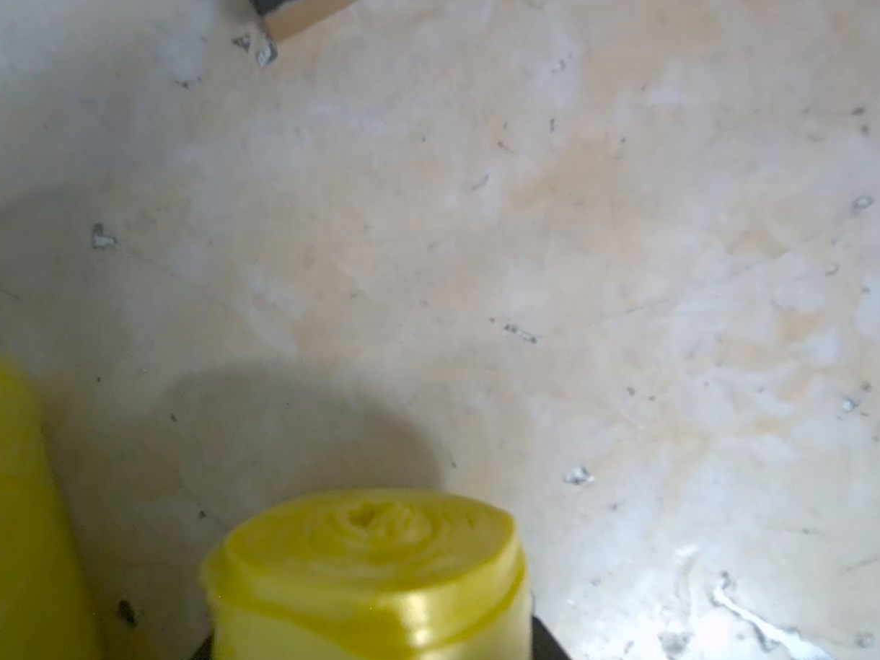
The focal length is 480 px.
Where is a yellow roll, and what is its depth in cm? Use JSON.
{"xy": [368, 592], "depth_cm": 6.0}
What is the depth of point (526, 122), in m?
0.110
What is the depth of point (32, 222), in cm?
11.5
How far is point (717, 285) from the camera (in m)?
0.107
